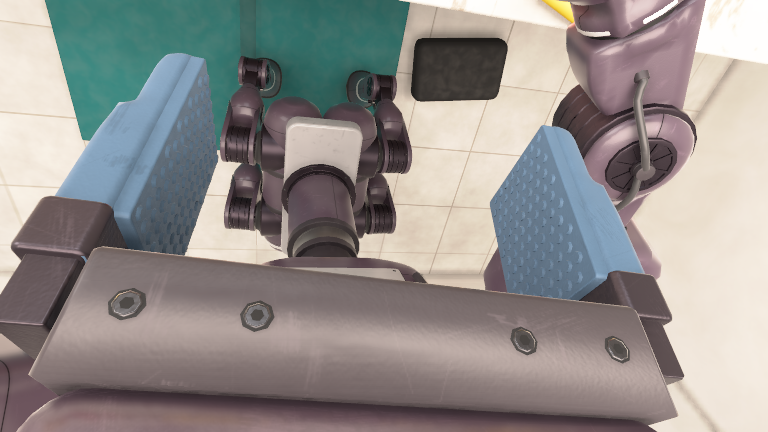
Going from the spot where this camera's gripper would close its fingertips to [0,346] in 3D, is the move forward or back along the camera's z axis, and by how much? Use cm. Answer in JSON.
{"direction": "forward", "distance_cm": 20.3}

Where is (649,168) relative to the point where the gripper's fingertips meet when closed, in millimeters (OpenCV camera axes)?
(222, -16, 212)

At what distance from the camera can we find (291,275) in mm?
67

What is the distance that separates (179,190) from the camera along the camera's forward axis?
9.8cm

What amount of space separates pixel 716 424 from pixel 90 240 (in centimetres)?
242.4

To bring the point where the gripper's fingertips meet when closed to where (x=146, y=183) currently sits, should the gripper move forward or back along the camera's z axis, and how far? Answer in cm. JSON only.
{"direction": "back", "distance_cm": 4.9}

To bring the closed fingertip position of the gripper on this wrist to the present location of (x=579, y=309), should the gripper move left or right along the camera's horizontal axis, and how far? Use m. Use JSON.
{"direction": "right", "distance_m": 0.039}

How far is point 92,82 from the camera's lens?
137.9 centimetres

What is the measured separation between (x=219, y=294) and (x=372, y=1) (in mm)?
1501

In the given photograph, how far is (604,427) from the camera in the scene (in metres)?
0.06

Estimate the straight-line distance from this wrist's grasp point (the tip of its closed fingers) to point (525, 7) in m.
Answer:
0.65

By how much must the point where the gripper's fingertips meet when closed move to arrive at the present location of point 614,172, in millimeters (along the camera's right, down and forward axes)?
(202, -15, 227)

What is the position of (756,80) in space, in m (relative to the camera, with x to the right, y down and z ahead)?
(1.509, -0.549, 1.677)

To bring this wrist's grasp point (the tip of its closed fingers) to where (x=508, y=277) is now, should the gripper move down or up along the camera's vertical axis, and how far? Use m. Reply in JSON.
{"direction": "down", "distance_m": 0.042}

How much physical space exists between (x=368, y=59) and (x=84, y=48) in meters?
0.91

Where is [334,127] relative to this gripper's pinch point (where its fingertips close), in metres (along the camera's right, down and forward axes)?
(-0.116, -0.191, 0.869)

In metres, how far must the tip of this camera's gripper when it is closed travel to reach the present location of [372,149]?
0.99

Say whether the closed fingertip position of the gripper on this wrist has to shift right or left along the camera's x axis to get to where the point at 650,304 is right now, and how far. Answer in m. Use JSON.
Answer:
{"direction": "right", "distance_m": 0.060}

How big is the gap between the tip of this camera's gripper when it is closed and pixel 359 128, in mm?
926

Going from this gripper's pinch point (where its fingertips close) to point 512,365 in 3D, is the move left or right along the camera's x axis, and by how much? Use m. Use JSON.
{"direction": "right", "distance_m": 0.024}
